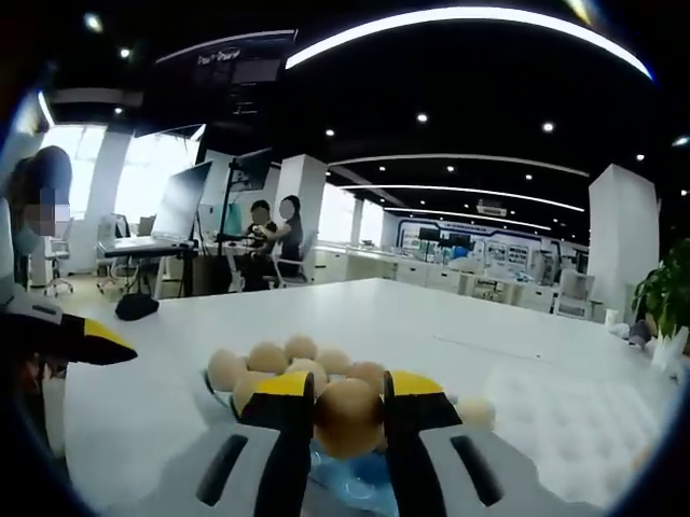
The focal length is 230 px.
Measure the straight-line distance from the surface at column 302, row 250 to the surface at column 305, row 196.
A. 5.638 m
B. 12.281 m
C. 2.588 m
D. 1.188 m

C. 2.588 m

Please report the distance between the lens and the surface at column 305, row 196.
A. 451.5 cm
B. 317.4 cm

A. 451.5 cm

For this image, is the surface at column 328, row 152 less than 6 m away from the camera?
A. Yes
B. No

A. Yes

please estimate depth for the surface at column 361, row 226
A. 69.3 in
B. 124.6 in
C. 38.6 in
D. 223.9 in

D. 223.9 in

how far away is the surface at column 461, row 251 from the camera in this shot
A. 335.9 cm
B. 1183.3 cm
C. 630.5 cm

A. 335.9 cm

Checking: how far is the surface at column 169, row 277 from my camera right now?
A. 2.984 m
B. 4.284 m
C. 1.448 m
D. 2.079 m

A. 2.984 m

